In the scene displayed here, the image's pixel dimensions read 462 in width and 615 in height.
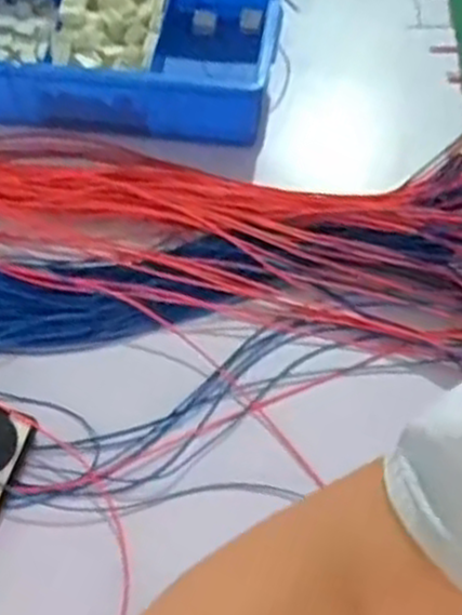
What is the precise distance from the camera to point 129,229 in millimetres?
776

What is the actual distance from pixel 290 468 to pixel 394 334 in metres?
0.152

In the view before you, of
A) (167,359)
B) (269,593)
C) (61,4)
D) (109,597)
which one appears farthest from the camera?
(61,4)

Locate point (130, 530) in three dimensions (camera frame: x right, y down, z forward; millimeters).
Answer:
(-82, 181, 653)

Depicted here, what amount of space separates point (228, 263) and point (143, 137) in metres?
0.170

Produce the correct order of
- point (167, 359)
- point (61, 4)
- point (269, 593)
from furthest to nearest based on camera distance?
1. point (61, 4)
2. point (167, 359)
3. point (269, 593)

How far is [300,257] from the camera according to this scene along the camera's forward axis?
29.93 inches

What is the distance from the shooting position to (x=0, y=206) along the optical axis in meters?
0.783

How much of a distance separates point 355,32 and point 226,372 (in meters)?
0.417

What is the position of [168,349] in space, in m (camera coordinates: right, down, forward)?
(-0.056, 0.038, 0.731)

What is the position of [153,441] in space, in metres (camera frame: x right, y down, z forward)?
(-0.066, 0.114, 0.687)

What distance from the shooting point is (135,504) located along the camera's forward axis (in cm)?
66.1

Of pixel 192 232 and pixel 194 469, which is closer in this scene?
pixel 194 469

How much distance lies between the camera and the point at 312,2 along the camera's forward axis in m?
0.926

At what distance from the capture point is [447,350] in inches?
28.55

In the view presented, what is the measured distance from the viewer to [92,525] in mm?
651

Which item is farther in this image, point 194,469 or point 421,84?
point 421,84

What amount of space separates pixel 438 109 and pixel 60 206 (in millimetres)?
410

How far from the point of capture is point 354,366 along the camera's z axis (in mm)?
727

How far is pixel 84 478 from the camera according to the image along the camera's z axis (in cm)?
66.7

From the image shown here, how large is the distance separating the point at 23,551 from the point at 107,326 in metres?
0.211

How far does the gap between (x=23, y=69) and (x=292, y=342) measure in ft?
1.211
